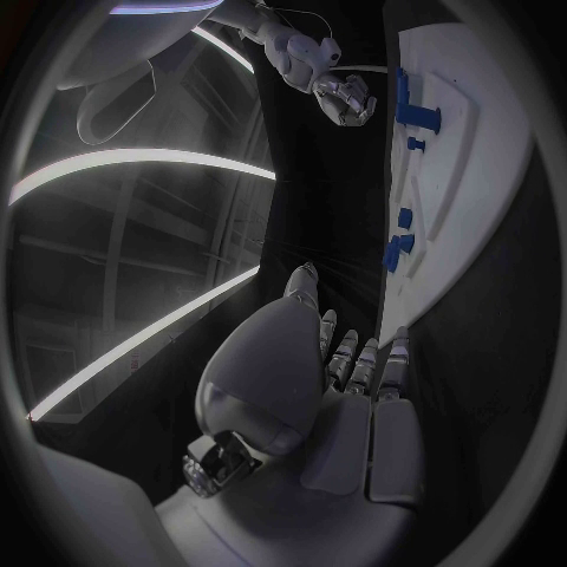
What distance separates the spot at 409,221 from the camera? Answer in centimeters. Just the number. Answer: 14.9
